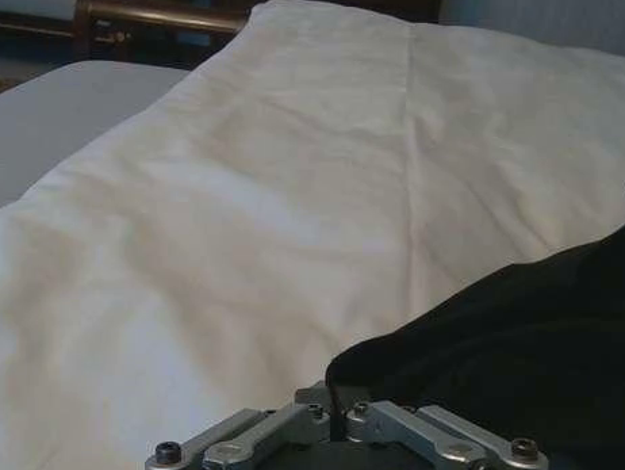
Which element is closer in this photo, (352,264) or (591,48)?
(352,264)

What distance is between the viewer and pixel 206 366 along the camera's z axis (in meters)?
0.24

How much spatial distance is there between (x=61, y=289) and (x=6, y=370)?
0.200ft

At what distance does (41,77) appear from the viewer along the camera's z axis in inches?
47.61

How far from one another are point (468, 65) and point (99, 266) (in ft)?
2.51

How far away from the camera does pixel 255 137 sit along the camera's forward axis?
0.50 metres

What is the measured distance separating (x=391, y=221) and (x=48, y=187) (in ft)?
0.81

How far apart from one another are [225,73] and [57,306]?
1.764 ft

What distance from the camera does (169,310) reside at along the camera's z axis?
268 mm

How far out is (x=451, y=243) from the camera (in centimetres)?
35.3

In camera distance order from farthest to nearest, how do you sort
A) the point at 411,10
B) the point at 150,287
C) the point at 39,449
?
the point at 411,10 > the point at 150,287 > the point at 39,449

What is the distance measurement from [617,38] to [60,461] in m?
3.62

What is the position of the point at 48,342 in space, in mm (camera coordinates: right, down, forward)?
(-123, 50, 242)

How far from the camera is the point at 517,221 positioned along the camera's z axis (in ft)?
1.36

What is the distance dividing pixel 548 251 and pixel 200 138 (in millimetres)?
304

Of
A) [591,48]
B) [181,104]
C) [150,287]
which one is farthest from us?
[591,48]

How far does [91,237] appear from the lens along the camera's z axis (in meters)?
0.32

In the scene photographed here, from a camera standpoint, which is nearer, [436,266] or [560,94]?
[436,266]

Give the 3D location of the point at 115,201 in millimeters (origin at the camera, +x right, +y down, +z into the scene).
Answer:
(-137, -23, 370)

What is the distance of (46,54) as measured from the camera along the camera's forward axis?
10.011 feet

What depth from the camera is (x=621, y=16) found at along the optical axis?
3.05 meters

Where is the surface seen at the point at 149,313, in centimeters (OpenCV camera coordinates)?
(-8.2, 4.0, 26.5)

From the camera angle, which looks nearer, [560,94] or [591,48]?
[560,94]
